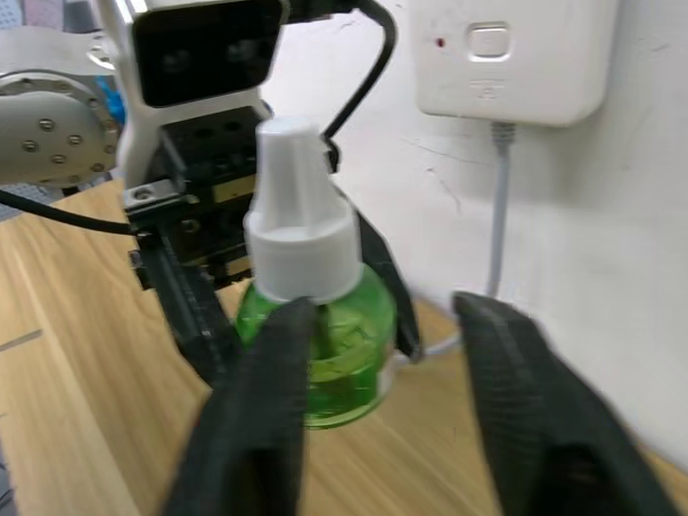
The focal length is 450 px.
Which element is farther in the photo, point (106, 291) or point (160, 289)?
point (106, 291)

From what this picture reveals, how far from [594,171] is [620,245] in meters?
0.042

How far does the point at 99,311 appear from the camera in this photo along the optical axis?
0.388 metres

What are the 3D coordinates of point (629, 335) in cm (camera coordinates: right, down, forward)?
(16.4, 4.5, 25.0)

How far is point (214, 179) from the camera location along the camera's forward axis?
0.146 meters

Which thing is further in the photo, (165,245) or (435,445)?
(435,445)

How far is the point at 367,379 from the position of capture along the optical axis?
0.120 meters

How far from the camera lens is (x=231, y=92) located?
0.149 m

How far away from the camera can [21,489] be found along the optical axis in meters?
0.265

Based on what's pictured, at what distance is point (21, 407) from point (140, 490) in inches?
5.06

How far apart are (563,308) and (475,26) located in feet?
0.580

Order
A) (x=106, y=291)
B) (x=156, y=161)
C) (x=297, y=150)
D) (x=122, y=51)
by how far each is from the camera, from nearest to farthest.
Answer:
(x=297, y=150), (x=122, y=51), (x=156, y=161), (x=106, y=291)

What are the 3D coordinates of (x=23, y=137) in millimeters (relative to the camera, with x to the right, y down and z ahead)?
(-136, -51, 186)

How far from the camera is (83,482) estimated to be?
26.5 cm

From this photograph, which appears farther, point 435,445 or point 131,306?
point 131,306

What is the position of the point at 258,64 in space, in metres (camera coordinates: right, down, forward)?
(-0.027, -0.062, 0.141)

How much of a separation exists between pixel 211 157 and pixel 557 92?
14.8 cm

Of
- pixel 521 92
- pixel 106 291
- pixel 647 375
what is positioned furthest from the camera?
pixel 106 291

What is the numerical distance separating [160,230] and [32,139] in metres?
0.092

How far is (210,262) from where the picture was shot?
0.547 feet

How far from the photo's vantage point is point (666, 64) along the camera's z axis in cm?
18.5

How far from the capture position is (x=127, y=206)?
0.144m

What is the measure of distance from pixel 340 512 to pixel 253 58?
0.742ft
